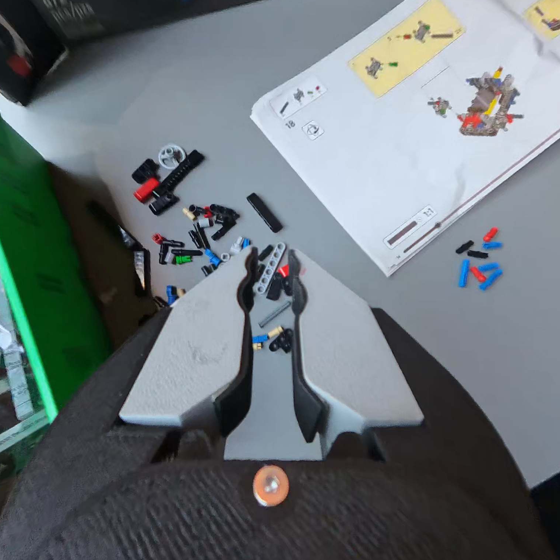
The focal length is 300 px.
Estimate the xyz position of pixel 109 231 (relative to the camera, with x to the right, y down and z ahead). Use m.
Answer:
(-0.144, -0.041, 0.246)

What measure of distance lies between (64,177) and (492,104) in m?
0.39

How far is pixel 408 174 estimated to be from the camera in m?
0.27

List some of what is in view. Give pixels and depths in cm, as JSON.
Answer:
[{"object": "light grey holed beam", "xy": [270, 269], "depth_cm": 24.8}, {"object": "green bin", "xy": [9, 231], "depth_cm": 15.6}, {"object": "booklet", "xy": [418, 116], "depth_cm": 27.6}]

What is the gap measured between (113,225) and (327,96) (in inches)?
8.83

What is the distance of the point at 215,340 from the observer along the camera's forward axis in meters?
0.08

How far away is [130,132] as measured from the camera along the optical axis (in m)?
0.26

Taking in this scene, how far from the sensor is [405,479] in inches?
2.03

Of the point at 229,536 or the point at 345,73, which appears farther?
the point at 345,73

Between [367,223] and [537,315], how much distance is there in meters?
0.17

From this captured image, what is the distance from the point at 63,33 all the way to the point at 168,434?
0.35m

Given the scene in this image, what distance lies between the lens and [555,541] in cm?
30.7

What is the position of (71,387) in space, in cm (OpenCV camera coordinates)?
(-10.9, 5.6, 15.3)

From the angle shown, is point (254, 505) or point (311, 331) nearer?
point (254, 505)

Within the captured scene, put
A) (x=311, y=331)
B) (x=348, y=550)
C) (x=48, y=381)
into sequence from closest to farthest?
(x=348, y=550) → (x=311, y=331) → (x=48, y=381)

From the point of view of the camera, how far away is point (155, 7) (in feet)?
0.86

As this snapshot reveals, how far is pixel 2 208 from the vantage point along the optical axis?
0.523 ft

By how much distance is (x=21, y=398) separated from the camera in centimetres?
16.8
